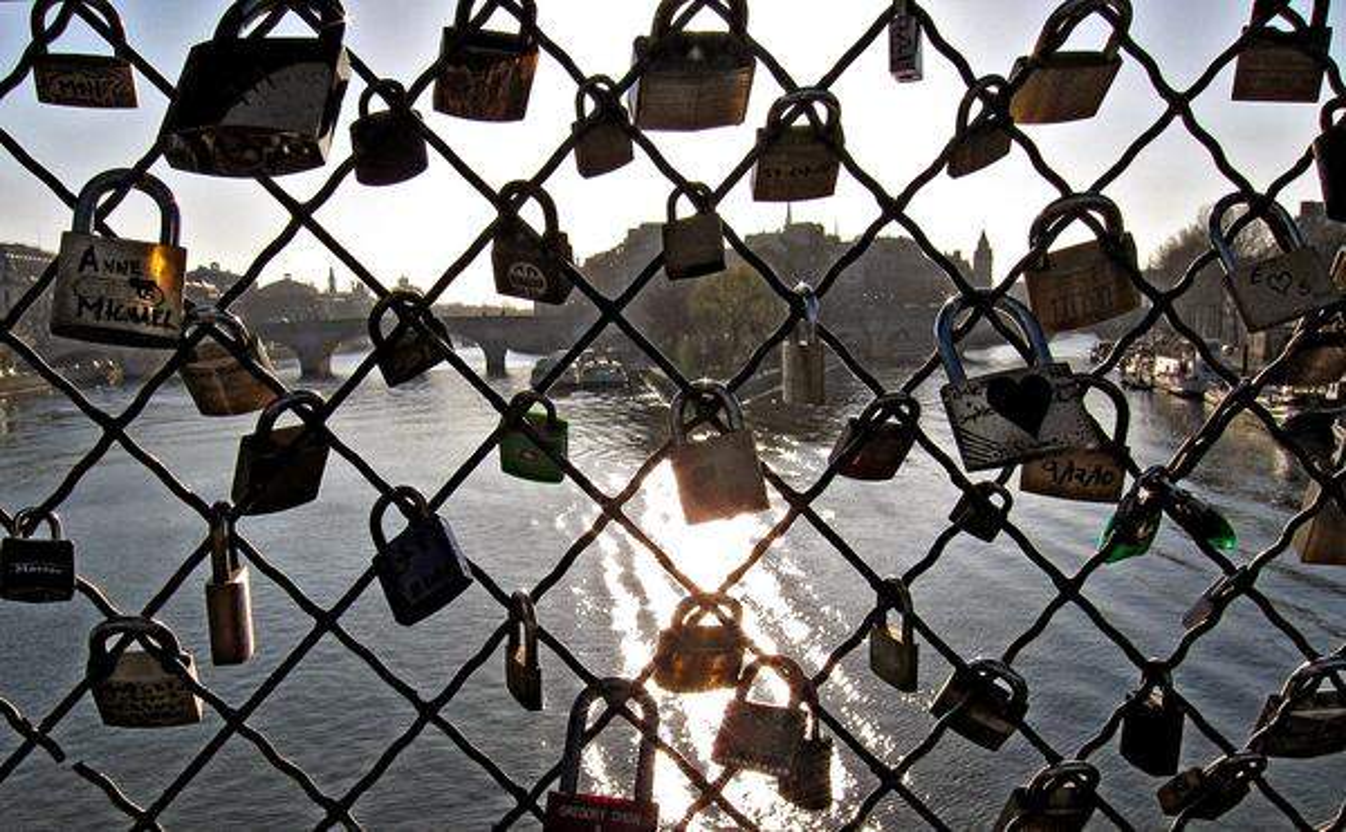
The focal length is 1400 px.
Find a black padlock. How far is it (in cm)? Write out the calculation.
Pixel: (418, 559)
Edges: (398, 487), (429, 615)
Apparent span = √((429 - 398)² + (615 - 487)²) = 132 px
Real span ≈ 4.6 cm
Distance = focal length · real span / apparent span = 1400 · 4.6 / 132 = 48.8 cm
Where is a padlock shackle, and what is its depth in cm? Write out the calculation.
Pixel: (613, 700)
Edges: (611, 678), (638, 801)
Apparent span = √((638 - 611)² + (801 - 678)²) = 126 px
Real span ≈ 4.6 cm
Distance = focal length · real span / apparent span = 1400 · 4.6 / 126 = 51.1 cm
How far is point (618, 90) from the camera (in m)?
0.48
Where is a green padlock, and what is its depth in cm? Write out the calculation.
Pixel: (526, 447)
Edges: (530, 391), (535, 481)
Apparent span = √((535 - 530)² + (481 - 391)²) = 90 px
Real span ≈ 3.4 cm
Distance = focal length · real span / apparent span = 1400 · 3.4 / 90 = 52.9 cm
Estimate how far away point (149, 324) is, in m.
0.46
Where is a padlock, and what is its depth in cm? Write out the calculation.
Pixel: (120, 272)
Edges: (117, 344), (124, 169)
Apparent span = √((124 - 117)² + (344 - 169)²) = 175 px
Real span ≈ 5.8 cm
Distance = focal length · real span / apparent span = 1400 · 5.8 / 175 = 46.4 cm
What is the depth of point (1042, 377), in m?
0.48
